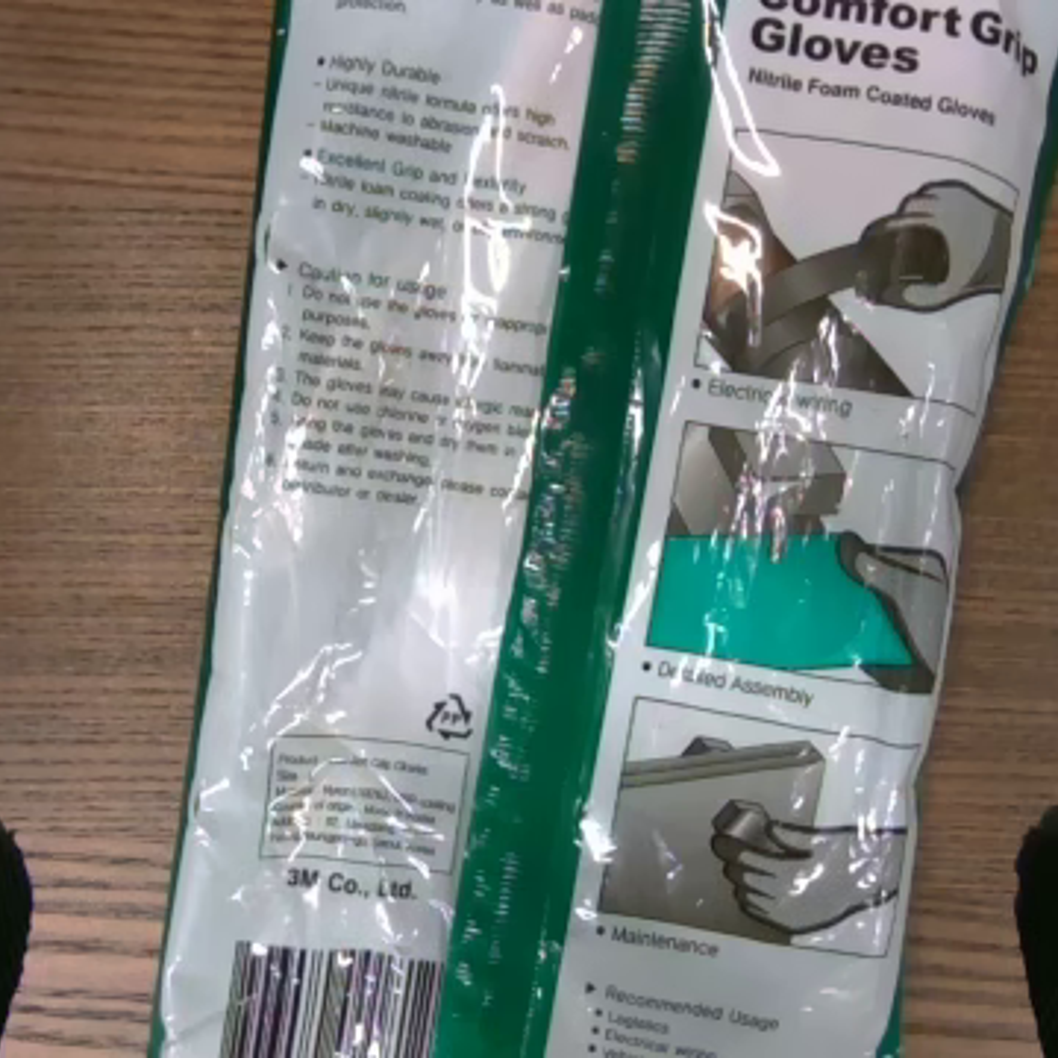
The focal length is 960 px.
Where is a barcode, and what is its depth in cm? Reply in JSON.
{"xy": [330, 997], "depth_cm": 16.6}
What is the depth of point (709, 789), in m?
0.162
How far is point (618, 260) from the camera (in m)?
0.156
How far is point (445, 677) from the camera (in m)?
0.163
